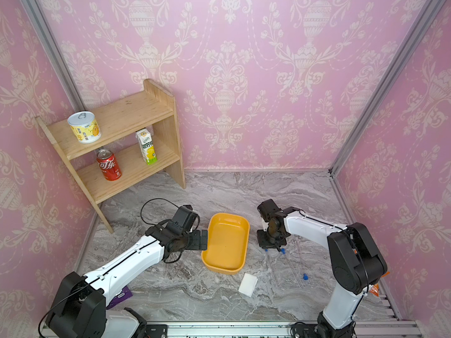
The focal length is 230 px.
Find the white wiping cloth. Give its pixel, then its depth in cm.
(249, 282), 86.3 cm
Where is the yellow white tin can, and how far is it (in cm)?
(84, 125), 67.3 cm
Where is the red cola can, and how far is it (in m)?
(106, 159), 0.821 m
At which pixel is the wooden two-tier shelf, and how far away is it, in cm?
(107, 148), 115.6 cm
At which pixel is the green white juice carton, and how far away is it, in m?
(144, 137), 0.867 m
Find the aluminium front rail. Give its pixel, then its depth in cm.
(182, 336), 76.8 cm
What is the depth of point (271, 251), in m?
0.947
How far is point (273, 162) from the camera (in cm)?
123.1
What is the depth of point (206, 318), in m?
0.792
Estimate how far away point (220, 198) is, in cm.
112.0
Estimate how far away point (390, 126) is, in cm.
89.4
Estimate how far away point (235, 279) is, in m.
0.874
